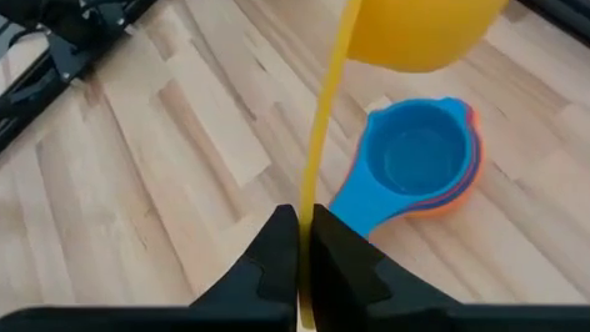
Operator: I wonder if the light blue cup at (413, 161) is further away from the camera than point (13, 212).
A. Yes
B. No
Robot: B
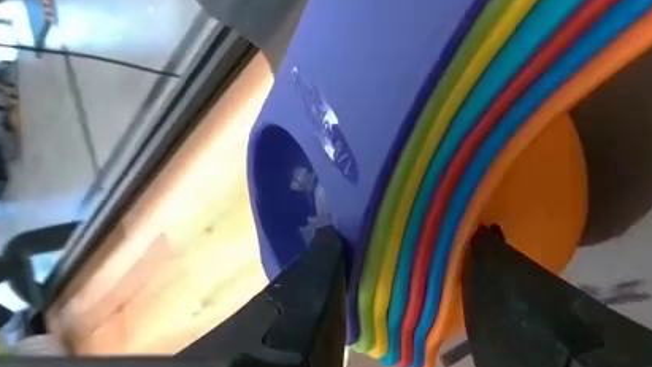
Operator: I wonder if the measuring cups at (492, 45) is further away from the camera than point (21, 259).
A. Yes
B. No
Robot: B
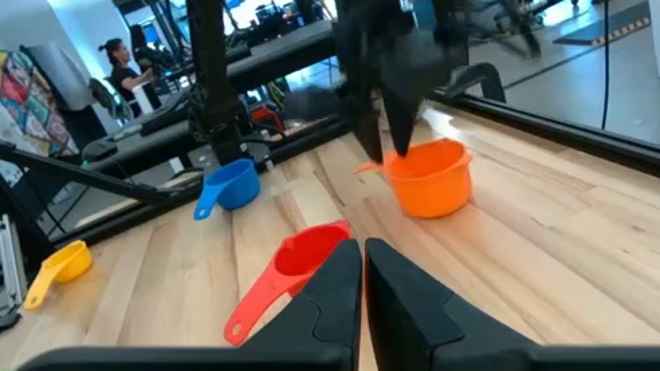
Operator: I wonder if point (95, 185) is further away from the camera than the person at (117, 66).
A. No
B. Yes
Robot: A
